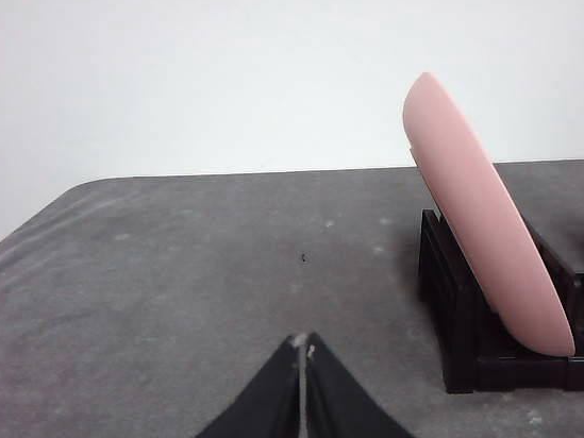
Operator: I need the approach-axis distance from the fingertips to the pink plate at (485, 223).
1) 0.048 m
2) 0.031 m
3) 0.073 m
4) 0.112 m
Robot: 4)
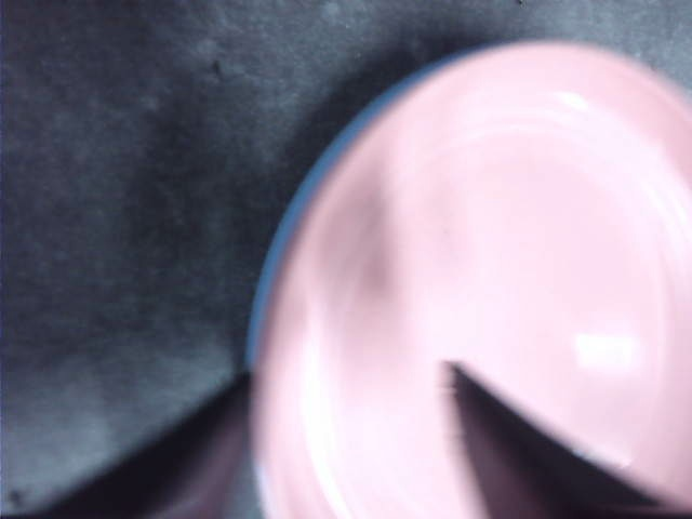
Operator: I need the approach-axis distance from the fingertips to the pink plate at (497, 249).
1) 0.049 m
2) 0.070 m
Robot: 2)
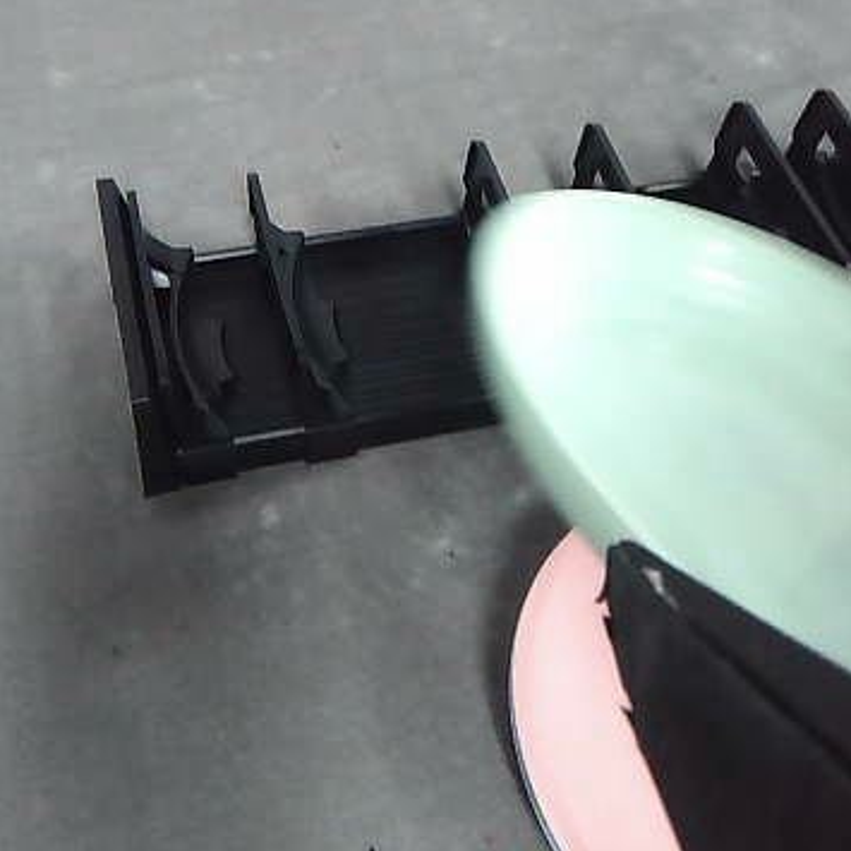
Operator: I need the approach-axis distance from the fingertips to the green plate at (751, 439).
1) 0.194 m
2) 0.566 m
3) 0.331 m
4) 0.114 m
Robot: 1)
